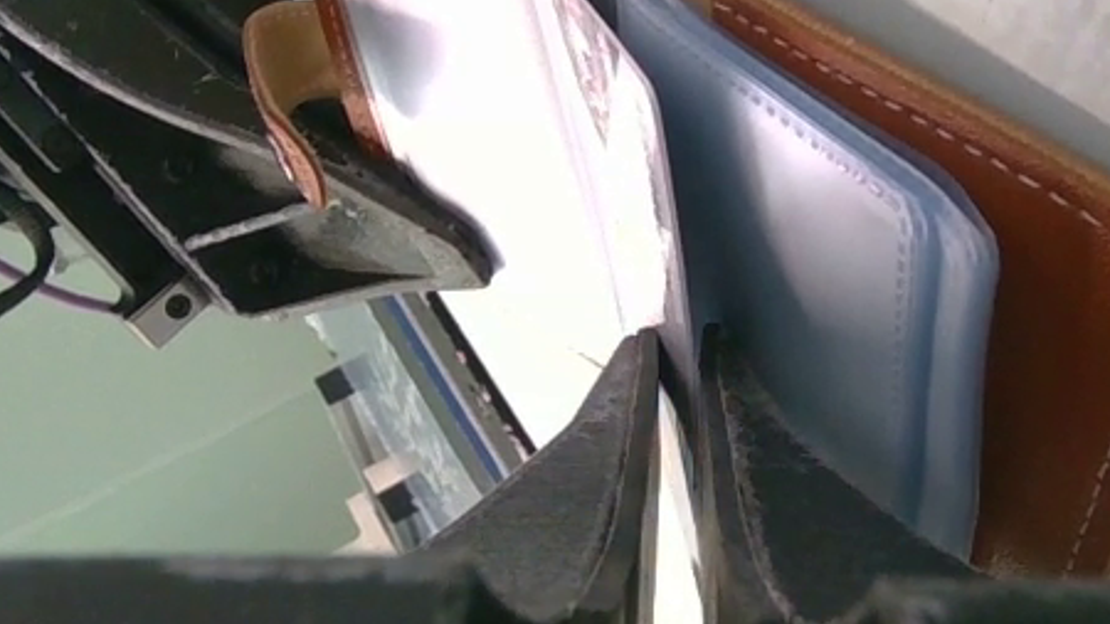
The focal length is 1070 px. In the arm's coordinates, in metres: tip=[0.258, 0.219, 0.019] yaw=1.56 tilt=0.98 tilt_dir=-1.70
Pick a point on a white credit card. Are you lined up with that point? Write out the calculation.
White credit card: at (620, 149)
Spot straight below the gripper: (747, 320)
Offset right in the image ~ -0.013 m
Offset up in the image ~ 0.028 m
Image right, in the arm's axes = (cos(yaw), sin(yaw)) = (cos(1.56), sin(1.56)) = (0.011, 1.000)
Image up, in the arm's axes = (-sin(yaw), cos(yaw)) = (-1.000, 0.011)
Move = offset right * image right + offset up * image up = -0.013 * (0.011, 1.000) + 0.028 * (-1.000, 0.011) = (-0.028, -0.013) m
Goal = tip + move = (0.258, 0.219) + (-0.028, -0.013) = (0.230, 0.206) m
Length of the move = sqrt((-0.028)**2 + (-0.013)**2) = 0.031 m
Lined up (within 0.02 m)? 0.031 >= 0.02, so no
